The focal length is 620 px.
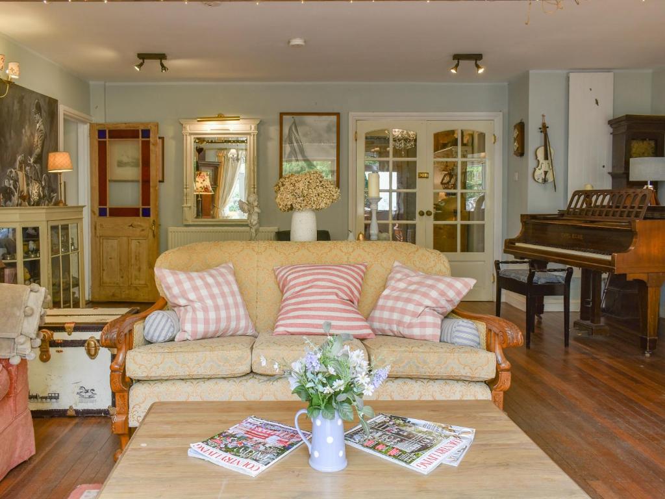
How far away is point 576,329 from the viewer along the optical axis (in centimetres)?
545

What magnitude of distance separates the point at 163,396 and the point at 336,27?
3254mm

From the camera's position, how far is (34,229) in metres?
4.75

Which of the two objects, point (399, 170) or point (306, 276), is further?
point (399, 170)

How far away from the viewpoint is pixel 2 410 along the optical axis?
2.43 meters

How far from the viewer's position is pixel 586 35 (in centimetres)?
504

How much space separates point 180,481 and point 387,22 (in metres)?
3.93

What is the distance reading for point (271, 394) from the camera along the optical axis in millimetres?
2682

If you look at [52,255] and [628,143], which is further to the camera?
[628,143]

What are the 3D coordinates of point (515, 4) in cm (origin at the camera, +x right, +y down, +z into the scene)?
(124, -166, 419)

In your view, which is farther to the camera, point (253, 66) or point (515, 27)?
point (253, 66)

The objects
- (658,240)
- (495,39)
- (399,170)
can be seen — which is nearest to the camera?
(658,240)

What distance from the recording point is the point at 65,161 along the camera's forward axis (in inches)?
221

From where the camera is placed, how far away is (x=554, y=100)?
21.1ft

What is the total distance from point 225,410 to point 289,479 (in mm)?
575

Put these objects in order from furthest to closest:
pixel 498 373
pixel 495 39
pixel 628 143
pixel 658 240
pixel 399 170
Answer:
pixel 399 170, pixel 628 143, pixel 495 39, pixel 658 240, pixel 498 373

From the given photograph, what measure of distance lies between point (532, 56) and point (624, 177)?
61.8 inches

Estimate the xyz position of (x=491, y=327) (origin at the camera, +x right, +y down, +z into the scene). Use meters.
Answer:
(0.71, 0.35, 2.76)

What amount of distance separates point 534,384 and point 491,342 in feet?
4.13

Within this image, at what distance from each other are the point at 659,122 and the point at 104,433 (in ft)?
18.6

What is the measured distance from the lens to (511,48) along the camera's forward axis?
215 inches

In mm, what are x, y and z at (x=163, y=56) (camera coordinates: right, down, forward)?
(-1547, -1767, 5656)

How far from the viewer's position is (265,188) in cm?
713
